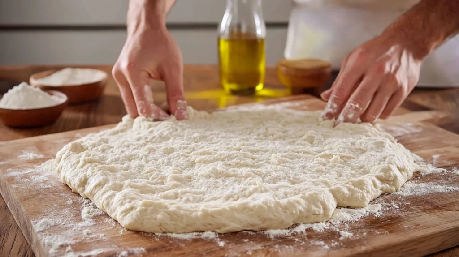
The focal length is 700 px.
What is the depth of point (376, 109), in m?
0.942
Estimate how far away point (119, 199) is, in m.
0.765
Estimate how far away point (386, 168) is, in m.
0.817
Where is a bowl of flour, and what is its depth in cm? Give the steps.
Position in the image: (72, 83)
Edges: (30, 79), (104, 85)
Apparent size = sqrt((104 - 30)^2 + (85 - 79)^2) = 74 px
True size: about 12.3 cm
Depth = focal length * true size / apparent size = 700 * 12.3 / 74 = 116.4 cm
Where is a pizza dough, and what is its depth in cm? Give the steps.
Position in the image: (232, 171)
Edges: (58, 174), (414, 163)
Apparent size = sqrt((414 - 58)^2 + (174 - 163)^2) = 356 px
True size: about 41.6 cm
Depth = focal length * true size / apparent size = 700 * 41.6 / 356 = 81.8 cm
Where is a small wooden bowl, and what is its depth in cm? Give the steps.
Position in the image: (72, 90)
Edges: (29, 79), (102, 92)
Apparent size = sqrt((102 - 29)^2 + (92 - 79)^2) = 74 px
True size: about 12.1 cm
Depth = focal length * true size / apparent size = 700 * 12.1 / 74 = 114.5 cm
